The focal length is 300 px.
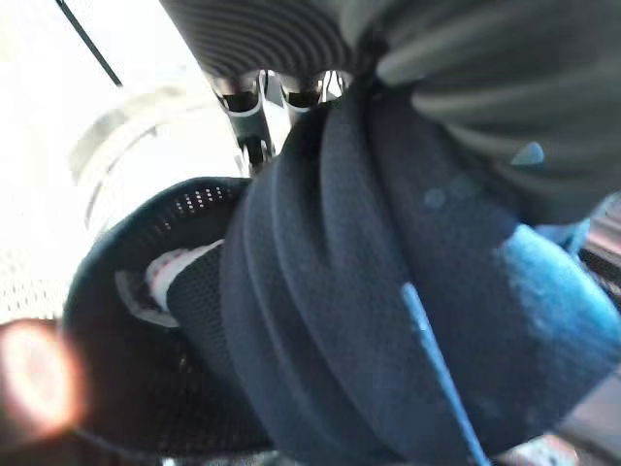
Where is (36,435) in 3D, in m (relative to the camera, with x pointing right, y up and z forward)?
(-0.133, -0.088, 0.142)

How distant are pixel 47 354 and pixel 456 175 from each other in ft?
0.611

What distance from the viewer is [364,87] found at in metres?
0.066

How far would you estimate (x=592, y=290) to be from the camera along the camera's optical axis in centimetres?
5.2

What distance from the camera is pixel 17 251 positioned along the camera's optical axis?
8.80 inches

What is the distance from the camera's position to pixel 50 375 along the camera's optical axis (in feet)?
0.456

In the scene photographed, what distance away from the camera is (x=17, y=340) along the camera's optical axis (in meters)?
0.145

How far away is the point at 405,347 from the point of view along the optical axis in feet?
0.172

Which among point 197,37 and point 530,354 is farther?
point 197,37

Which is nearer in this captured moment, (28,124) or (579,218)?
(579,218)

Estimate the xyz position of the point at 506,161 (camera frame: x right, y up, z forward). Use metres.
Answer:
(0.032, 0.015, 0.052)

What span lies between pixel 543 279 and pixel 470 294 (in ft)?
0.040

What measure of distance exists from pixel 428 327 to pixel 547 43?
0.044 metres

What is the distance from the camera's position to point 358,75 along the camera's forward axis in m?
0.074

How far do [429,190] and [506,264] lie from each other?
18 mm

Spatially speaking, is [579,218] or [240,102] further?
[240,102]

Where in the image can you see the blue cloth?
[388,320]

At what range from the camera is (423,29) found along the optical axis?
0.048 metres
